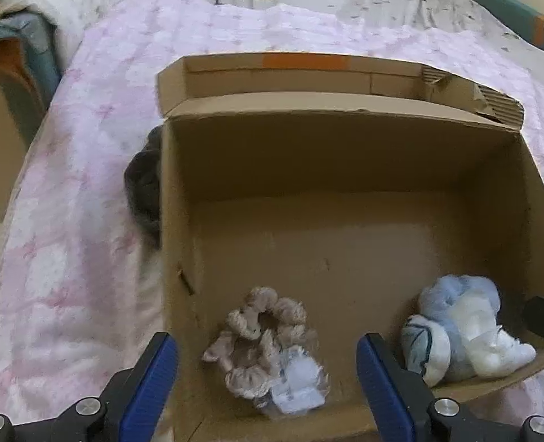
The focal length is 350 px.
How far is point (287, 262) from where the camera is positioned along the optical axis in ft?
0.887

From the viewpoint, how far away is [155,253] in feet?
0.967

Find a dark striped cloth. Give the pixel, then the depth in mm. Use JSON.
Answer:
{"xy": [145, 184], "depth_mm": 298}

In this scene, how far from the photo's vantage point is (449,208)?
1.020 feet

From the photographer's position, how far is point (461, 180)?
0.301 metres

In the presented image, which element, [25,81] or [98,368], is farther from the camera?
[25,81]

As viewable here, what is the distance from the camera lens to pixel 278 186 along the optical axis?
0.283 meters

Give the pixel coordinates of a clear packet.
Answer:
(266, 342)

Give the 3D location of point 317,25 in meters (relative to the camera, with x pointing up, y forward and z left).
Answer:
(0.433, 0.676, -0.100)

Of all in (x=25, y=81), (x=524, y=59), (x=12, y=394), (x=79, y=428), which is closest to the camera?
(x=79, y=428)

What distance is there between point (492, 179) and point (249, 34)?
1.947 feet

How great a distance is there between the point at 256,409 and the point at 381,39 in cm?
76.6

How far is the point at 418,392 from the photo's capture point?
7.6 centimetres

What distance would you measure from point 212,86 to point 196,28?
388mm

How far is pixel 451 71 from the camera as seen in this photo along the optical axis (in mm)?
620

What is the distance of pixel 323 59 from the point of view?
1.181 feet

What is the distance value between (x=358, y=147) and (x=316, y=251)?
0.291 ft

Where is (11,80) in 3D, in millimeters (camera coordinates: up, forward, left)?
(199, 344, 350)
